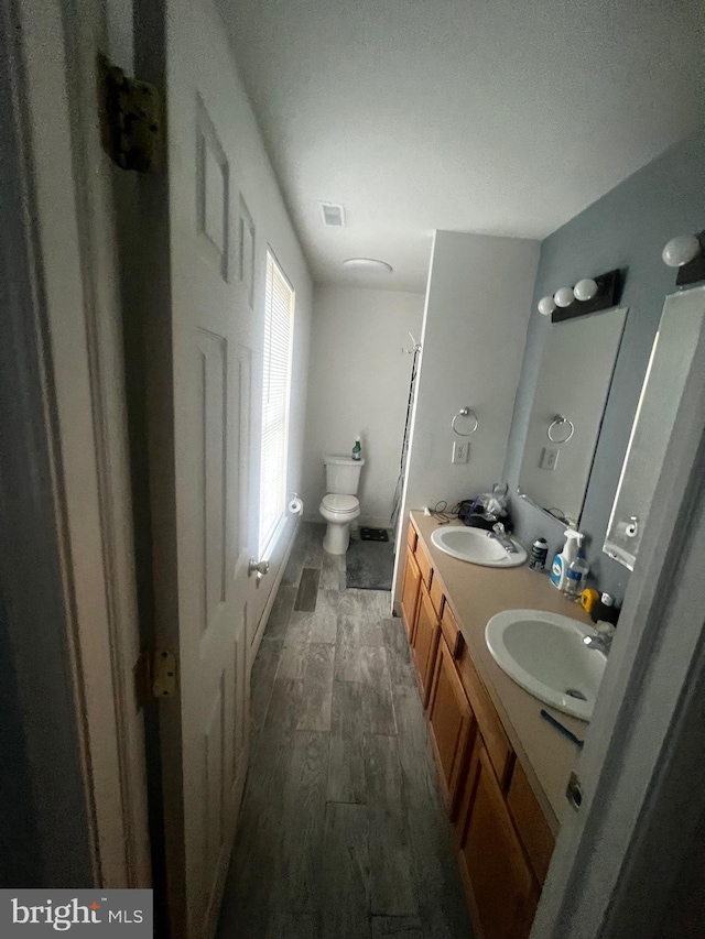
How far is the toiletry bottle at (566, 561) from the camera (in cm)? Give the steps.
Edge pixels: (577, 531), (554, 586)
True span: about 24.3 cm
Span in the image = sqrt((577 - 554)^2 + (586 - 531)^2) = 60 px
Focal length: about 360 px
Distance = focal length * true span / span in the image = 360 * 24.3 / 60 = 145.8 cm
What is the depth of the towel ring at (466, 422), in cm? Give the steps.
Edge pixels: (464, 406), (464, 437)
True span: about 18.8 cm
Span in the image = 437 - 406 = 31 px
Distance = focal length * true span / span in the image = 360 * 18.8 / 31 = 218.3 cm
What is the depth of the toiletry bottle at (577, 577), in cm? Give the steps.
Edge pixels: (582, 556), (571, 598)
True span: about 17.2 cm
Span in the image = sqrt((582 - 571)^2 + (598 - 556)^2) = 43 px
Distance = focal length * true span / span in the image = 360 * 17.2 / 43 = 144.0 cm
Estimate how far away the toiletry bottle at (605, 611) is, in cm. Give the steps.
Edge pixels: (603, 592), (596, 623)
True span: about 11.1 cm
Span in the image = sqrt((603 - 596)^2 + (623 - 592)^2) = 32 px
Distance = focal length * true span / span in the image = 360 * 11.1 / 32 = 124.9 cm
